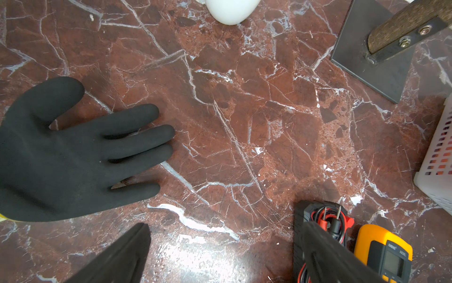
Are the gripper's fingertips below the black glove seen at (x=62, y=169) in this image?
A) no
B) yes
B

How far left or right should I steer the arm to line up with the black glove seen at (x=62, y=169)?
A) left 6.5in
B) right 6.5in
A

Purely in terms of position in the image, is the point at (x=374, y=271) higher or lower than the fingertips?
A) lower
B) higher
A

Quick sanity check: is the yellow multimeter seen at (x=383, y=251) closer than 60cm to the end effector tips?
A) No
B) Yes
B

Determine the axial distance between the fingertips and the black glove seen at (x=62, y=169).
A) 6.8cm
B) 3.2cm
A

